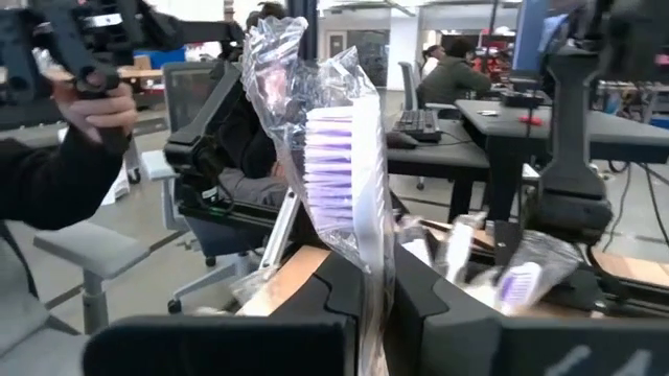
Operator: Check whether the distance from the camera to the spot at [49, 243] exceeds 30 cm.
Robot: yes
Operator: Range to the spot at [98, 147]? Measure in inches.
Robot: Depth: 17.4 in.
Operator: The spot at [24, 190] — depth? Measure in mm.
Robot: 470 mm or so.
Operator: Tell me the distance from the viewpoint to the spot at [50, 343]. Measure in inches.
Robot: The spot at [50, 343] sits about 23.7 in away.
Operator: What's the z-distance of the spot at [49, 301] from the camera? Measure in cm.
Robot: It's roughly 158.2 cm from the lens.
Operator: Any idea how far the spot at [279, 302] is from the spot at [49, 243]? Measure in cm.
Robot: I'd say 56.3 cm.
